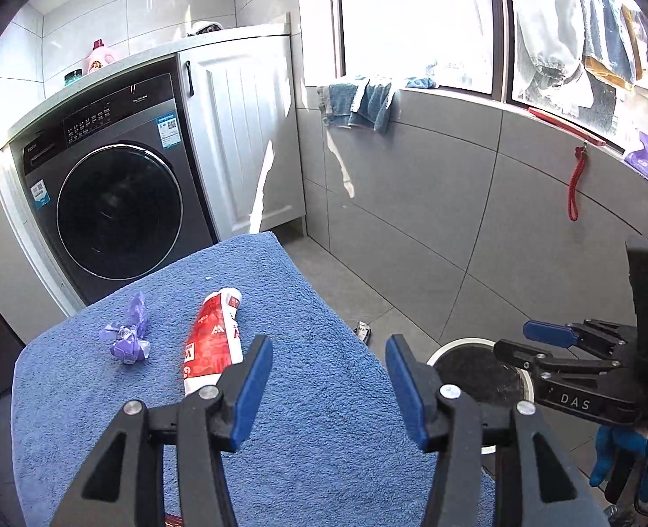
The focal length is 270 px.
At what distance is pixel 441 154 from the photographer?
0.51 m

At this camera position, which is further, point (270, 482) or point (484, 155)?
point (484, 155)

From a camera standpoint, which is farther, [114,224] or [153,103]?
[114,224]

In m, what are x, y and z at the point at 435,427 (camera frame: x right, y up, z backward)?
(0.031, -0.046, -0.061)

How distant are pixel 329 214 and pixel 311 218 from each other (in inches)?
6.56

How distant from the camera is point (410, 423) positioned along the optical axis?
2.80 inches

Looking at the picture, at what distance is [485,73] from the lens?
428mm

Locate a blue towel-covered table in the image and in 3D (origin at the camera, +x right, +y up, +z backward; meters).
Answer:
(316, 307), at (-0.009, -0.052, -0.316)

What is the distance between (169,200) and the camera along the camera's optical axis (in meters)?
0.78

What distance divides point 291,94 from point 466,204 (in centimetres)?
74.6

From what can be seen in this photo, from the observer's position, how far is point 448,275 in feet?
2.11

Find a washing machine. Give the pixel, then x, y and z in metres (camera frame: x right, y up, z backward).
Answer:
[109, 184], at (-0.667, 0.249, -0.617)

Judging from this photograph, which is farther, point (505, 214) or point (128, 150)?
point (128, 150)

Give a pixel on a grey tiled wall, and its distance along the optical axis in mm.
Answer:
(465, 184), 495 mm

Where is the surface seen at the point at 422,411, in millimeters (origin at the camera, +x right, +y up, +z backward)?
(29, -43, -67)

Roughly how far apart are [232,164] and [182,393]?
33.14 inches

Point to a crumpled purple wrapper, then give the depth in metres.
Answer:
(129, 336), 0.248 metres

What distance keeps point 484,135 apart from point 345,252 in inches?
28.36

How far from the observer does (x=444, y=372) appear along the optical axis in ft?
1.67

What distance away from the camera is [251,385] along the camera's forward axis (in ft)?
0.29

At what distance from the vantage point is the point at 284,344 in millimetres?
281
